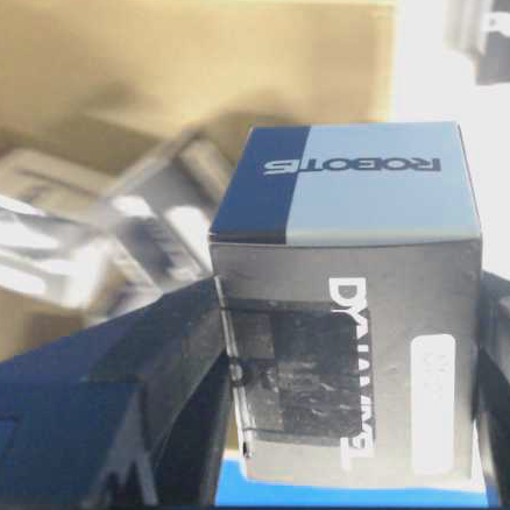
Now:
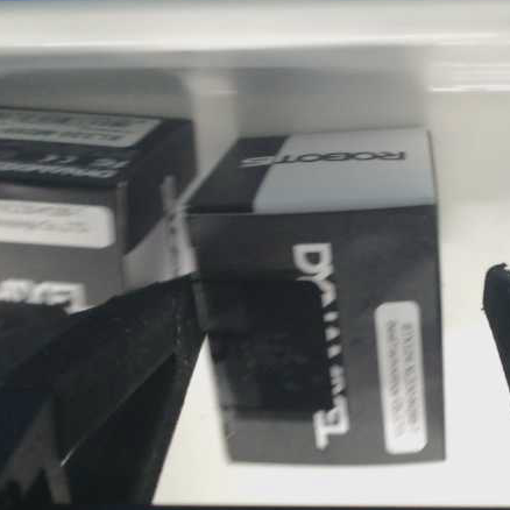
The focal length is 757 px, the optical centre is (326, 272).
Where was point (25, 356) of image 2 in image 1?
on the gripper
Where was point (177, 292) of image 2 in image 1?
on the gripper
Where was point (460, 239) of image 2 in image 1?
out of view
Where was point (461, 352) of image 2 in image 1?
out of view
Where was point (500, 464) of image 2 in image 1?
out of view
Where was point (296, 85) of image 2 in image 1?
out of view
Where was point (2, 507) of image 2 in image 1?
on the gripper
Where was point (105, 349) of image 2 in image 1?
on the gripper
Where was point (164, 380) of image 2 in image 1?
on the gripper
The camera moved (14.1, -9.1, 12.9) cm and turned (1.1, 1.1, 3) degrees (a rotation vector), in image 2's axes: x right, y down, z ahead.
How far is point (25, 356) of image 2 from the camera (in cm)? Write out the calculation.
Same point in image 1: it moves with the camera, so can't triangulate
Depth ≈ 10.0 cm
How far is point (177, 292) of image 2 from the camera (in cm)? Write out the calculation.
Same point in image 1: it moves with the camera, so can't triangulate
Depth ≈ 13.6 cm
